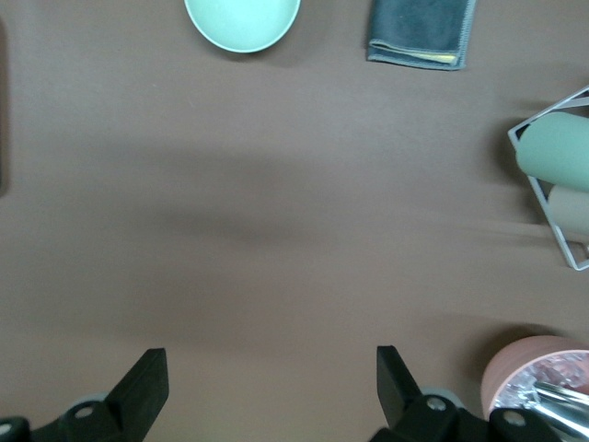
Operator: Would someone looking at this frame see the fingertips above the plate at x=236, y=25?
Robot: no
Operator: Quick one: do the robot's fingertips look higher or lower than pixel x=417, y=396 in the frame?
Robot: higher
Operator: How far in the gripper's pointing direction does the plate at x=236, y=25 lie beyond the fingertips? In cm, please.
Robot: 32.1 cm
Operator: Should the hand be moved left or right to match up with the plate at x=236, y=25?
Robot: left
